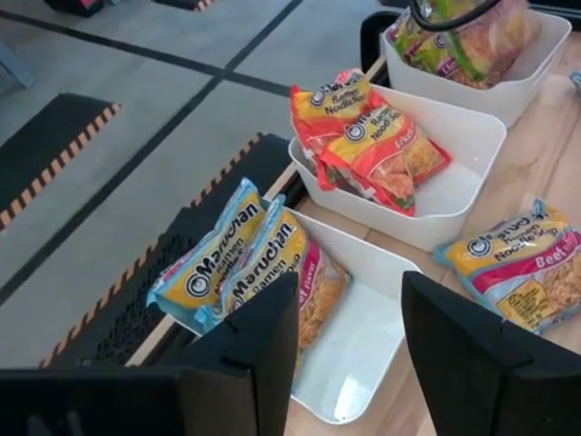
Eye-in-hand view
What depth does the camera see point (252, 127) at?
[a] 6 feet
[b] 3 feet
a
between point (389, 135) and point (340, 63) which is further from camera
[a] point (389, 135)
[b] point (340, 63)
b
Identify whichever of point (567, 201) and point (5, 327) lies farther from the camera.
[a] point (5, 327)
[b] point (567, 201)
a
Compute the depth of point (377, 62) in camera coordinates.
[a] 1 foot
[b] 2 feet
b
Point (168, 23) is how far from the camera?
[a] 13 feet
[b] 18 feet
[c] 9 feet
c
